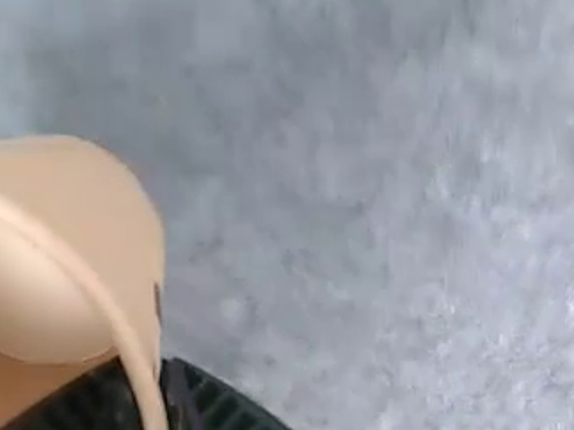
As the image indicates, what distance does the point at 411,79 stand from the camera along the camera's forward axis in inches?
10.34

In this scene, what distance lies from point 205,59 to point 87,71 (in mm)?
36

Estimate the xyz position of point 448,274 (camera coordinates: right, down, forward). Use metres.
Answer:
(0.053, 0.020, 0.270)

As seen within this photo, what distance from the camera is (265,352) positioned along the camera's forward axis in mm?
255

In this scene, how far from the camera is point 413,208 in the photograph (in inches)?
10.45

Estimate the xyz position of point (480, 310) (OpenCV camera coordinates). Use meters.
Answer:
(0.064, 0.032, 0.274)

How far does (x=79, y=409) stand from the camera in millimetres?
114

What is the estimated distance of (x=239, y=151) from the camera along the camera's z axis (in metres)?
0.25

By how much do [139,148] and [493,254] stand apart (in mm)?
122

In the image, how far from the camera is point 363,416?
0.868 ft

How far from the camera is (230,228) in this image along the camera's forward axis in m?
0.25

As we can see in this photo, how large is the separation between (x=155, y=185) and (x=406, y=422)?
114 millimetres

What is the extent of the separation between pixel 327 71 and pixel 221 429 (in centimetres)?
16.1

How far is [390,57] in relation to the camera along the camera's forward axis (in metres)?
0.26

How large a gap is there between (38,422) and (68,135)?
141 mm

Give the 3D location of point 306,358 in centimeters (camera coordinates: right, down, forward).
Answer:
(0.6, 4.6, 25.9)

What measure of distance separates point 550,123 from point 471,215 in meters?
0.04

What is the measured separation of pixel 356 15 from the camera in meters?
0.26
